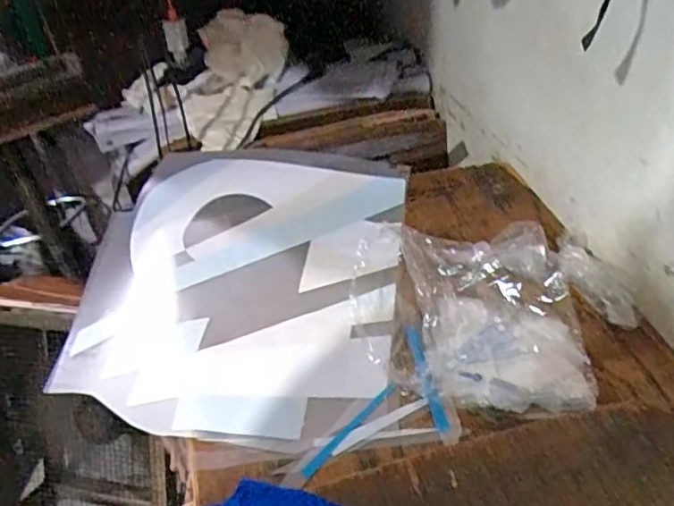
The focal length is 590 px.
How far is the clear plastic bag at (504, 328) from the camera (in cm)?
75.9
